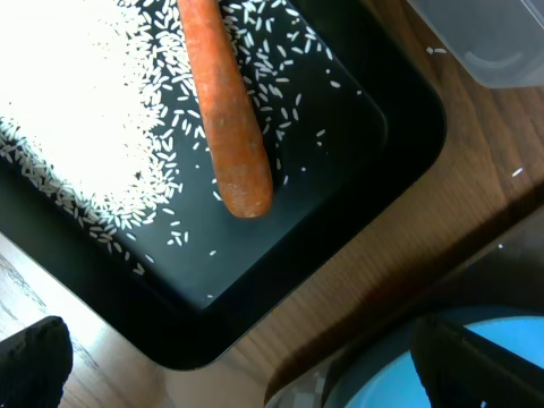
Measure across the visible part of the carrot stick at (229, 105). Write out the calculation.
Actual span ≈ 2.4 cm
Opposite edges: (201, 112), (248, 101)
Span in pixels = √((248 − 201)² + (112 − 101)²) = 48 px
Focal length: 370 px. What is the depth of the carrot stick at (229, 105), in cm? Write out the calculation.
Depth = focal length × actual span / span in pixels = 370 × 2.4 / 48 = 18.5 cm
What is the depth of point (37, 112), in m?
0.193
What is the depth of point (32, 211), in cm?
19.3
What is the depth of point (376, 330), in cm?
22.9
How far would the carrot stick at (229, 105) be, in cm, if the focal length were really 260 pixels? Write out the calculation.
Depth = focal length × actual span / span in pixels = 260 × 2.4 / 48 = 13.0 cm
